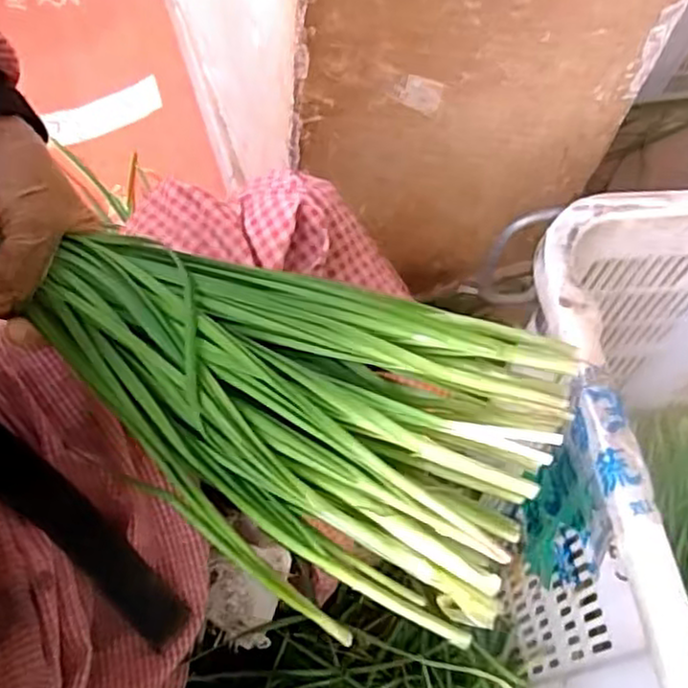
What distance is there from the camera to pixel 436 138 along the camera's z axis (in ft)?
2.295

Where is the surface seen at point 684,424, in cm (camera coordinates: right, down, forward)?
(38.3, 9.2, 82.8)

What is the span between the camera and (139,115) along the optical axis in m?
1.036

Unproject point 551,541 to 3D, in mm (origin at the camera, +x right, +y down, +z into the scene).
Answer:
(166, 160, 574)

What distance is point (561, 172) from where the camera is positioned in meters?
0.842

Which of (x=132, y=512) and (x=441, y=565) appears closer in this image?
(x=441, y=565)

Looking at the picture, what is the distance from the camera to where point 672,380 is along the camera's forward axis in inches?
31.10

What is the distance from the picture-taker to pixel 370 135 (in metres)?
0.658

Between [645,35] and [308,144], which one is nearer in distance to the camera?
[308,144]

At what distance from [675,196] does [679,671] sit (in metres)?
0.350

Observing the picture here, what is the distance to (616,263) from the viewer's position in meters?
0.610

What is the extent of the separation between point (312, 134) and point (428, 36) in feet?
0.393

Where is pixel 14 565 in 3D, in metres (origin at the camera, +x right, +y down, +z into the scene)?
(-0.177, 0.119, 0.358)

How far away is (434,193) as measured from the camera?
2.530 ft

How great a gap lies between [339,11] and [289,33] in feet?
0.145

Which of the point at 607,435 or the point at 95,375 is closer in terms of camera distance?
the point at 95,375

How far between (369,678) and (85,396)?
388 millimetres

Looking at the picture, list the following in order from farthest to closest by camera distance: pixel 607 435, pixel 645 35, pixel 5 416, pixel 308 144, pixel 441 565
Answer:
pixel 645 35 > pixel 308 144 > pixel 607 435 > pixel 5 416 > pixel 441 565

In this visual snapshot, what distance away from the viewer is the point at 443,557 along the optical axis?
0.322 m

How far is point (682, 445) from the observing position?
808 mm

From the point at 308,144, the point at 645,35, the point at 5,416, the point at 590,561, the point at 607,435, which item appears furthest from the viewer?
the point at 645,35

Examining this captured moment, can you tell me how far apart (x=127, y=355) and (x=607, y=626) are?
1.262 ft

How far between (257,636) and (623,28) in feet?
2.030
